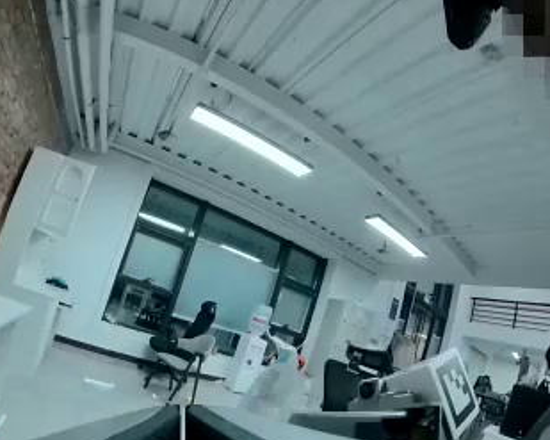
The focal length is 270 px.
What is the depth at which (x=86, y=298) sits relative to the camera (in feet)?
9.187

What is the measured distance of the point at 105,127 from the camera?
259.2 cm

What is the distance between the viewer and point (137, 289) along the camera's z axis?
3.442m

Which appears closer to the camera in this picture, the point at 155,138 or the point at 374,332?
the point at 155,138

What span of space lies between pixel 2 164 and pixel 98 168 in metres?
1.901

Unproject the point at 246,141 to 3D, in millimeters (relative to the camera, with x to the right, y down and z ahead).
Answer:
(-243, -735, 2548)

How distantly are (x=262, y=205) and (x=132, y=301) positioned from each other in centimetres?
253.3

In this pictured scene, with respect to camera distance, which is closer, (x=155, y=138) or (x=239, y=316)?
(x=155, y=138)

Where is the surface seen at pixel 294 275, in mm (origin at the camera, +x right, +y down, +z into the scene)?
(359, 941, 4721)

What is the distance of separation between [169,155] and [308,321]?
11.833 feet

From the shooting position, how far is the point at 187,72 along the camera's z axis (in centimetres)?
233.4

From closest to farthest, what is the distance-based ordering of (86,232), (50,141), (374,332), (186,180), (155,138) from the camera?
1. (50,141)
2. (86,232)
3. (155,138)
4. (186,180)
5. (374,332)

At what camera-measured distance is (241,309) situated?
421.1cm

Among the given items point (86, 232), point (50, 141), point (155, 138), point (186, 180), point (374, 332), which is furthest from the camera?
point (374, 332)

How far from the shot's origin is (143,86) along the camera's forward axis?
255.1 cm

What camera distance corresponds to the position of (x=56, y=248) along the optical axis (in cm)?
264.9

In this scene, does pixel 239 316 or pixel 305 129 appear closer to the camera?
pixel 305 129

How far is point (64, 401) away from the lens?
54.32 inches

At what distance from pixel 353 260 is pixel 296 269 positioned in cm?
116.1

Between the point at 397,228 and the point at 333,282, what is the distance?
5.824 feet

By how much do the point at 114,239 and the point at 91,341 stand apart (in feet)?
4.850

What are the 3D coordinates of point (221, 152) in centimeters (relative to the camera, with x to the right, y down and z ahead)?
(-67.4, -91.4, 357.0)

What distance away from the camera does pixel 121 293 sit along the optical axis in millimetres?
3296
